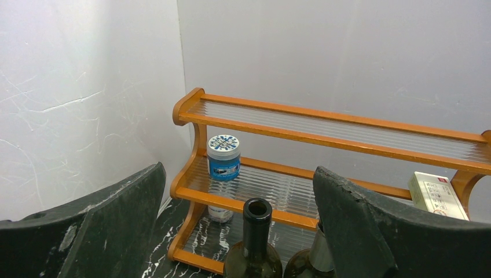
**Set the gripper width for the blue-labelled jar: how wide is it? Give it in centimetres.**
5.9 centimetres

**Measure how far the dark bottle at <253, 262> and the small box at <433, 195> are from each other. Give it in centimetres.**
33.6 centimetres

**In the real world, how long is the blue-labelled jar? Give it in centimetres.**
8.7 centimetres

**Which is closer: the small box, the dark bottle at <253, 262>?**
the dark bottle

